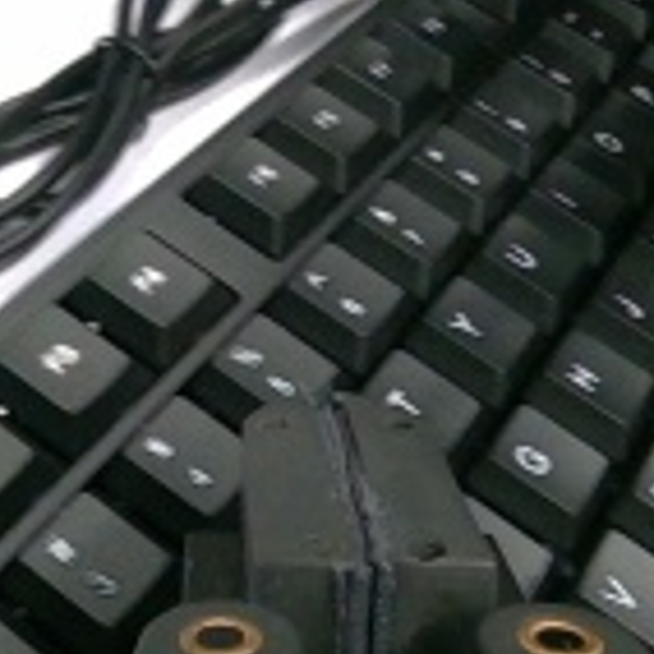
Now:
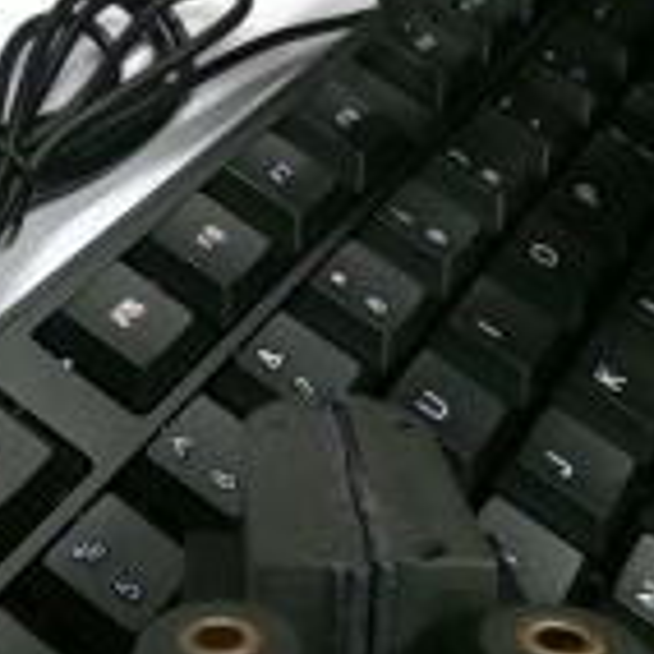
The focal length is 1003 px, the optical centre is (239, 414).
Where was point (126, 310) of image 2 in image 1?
[259, 175]
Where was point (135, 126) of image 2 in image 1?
[238, 43]
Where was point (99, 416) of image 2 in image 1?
[240, 261]
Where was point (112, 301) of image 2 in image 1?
[247, 168]
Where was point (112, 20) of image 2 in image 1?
out of view
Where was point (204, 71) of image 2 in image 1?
out of view
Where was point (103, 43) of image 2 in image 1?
out of view
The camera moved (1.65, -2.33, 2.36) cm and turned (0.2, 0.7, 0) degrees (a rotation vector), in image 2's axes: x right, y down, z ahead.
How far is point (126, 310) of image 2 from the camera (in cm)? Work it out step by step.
Match in image 1: (259, 175)
Lens distortion: small
With the camera's turn undone = (259, 175) rotated by (-0.2, -0.7, 0) degrees = (247, 179)
Parallax in y = 179 - 310 = -131 px
Pixels from centre = 179 - 414 = -235 px
Depth = (focal length × move down - pixels from centre × move ahead) / parallax = (1003 × (-2.33) - (-235) × 2.36) / (-131) = (-2336.99 - (-554.6)) / (-131) = -1782.39 / (-131) = 13.6 cm
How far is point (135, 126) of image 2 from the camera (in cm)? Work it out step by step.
Match in image 1: (238, 43)
Lens distortion: small
With the camera's turn undone = (238, 43) rotated by (-0.2, -0.7, 0) degrees = (226, 47)
Parallax in x = 226 - 135 = 91 px
Pixels from centre = 226 - 239 = -13 px
Depth = (focal length × move right - pixels from centre × move ahead) / parallax = (1003 × 1.65 - (-13) × 2.36) / 91 = (1654.95 - (-30.68)) / 91 = 1685.63 / 91 = 18.5 cm
